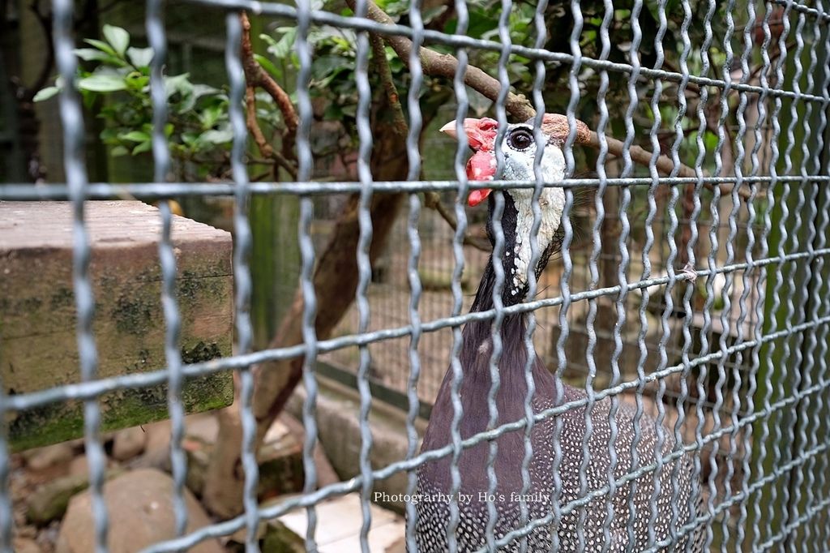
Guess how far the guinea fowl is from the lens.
709mm
